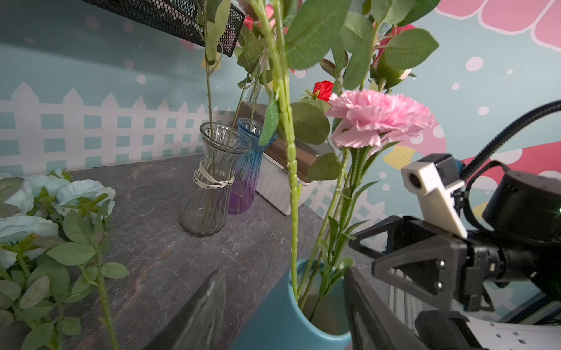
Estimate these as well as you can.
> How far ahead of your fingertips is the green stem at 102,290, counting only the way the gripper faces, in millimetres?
Around 98 mm forward.
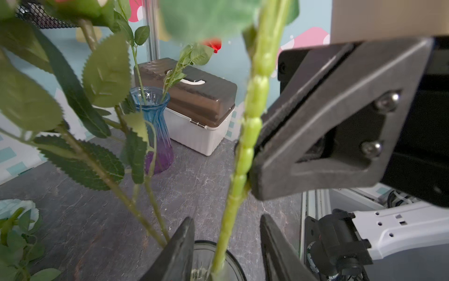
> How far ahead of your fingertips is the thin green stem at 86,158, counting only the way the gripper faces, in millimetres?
Around 19 mm forward.
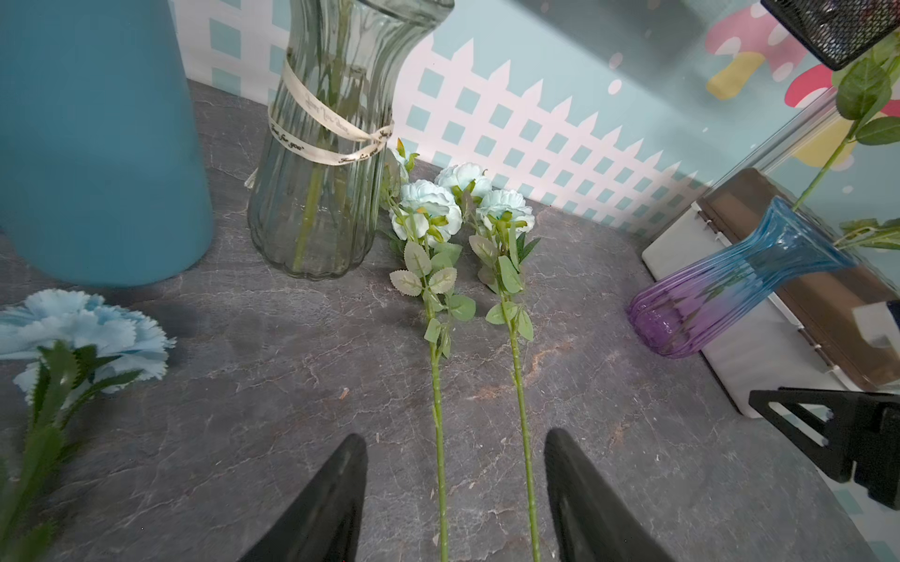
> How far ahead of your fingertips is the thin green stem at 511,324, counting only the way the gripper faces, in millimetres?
Around 190 mm forward.
